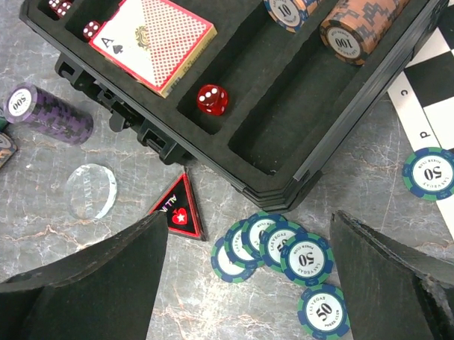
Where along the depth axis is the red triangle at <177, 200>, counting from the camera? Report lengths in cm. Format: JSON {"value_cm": 28.6}
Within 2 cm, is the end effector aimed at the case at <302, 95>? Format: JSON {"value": false}
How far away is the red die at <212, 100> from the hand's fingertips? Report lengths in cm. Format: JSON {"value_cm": 11.8}
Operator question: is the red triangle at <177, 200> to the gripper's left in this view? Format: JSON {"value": true}
